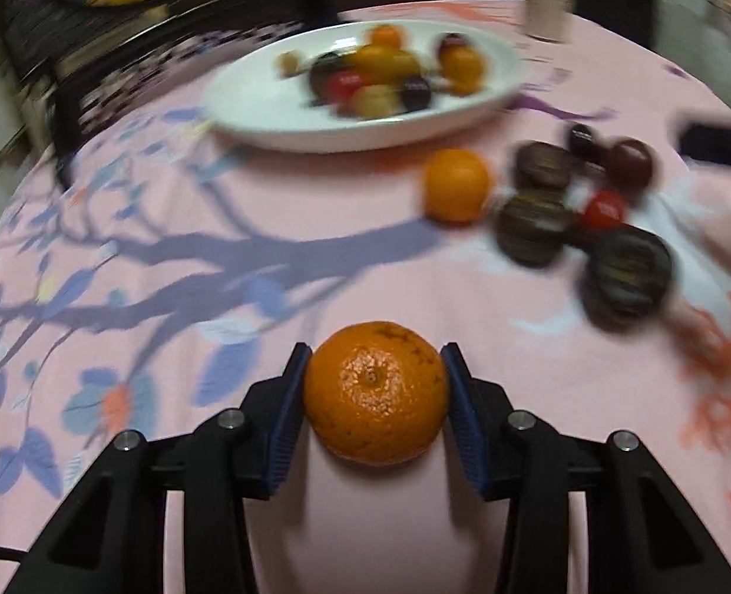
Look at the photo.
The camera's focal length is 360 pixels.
From the viewpoint of this photo, the spot at 112,146 is 0.282 meters away.
Out of the spot at 374,244 and the spot at 177,213, closest to the camera is the spot at 374,244.
In camera coordinates, the spot at 380,524 has a depth of 0.104 meters.
Depth comparison of the spot at 257,271 and the spot at 501,159: the farther is the spot at 501,159.
The image puts the spot at 320,419 at a depth of 0.097 meters.
The spot at 112,146 and the spot at 177,213 sit about 0.192 meters from each other.
